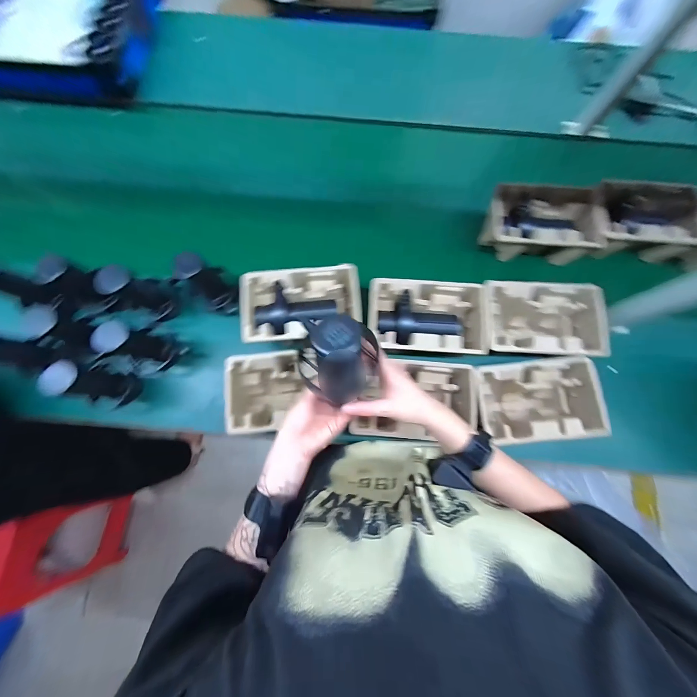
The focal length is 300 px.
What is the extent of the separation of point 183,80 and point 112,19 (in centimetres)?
31.0

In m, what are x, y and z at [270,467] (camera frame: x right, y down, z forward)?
(-0.105, 0.161, 0.399)

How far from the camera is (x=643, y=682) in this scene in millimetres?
149

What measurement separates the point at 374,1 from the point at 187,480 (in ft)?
6.626

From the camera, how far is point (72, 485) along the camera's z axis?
98.2 centimetres

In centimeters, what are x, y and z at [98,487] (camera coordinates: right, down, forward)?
(-90.1, 50.2, 106.7)

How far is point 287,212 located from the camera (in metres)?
0.919

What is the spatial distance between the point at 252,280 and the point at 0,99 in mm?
967

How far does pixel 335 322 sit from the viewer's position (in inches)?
12.26

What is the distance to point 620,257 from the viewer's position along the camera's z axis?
76.6cm

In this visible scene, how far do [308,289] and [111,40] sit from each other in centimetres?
96.9

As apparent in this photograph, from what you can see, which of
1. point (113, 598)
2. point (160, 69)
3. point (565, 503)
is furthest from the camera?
point (113, 598)

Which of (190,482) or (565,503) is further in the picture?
(190,482)

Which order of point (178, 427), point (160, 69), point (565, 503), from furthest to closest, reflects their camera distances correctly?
point (160, 69) > point (178, 427) > point (565, 503)

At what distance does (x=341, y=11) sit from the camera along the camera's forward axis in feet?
3.651

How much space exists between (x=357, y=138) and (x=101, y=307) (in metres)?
0.781

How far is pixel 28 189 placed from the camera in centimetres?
83.7

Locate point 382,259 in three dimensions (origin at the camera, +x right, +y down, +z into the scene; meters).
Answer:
(0.109, -0.287, 0.947)

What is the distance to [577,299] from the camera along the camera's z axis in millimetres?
610

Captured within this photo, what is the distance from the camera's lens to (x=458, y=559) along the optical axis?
0.726 feet

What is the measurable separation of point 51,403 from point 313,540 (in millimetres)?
650

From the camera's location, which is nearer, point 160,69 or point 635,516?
point 160,69

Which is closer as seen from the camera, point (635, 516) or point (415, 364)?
point (415, 364)
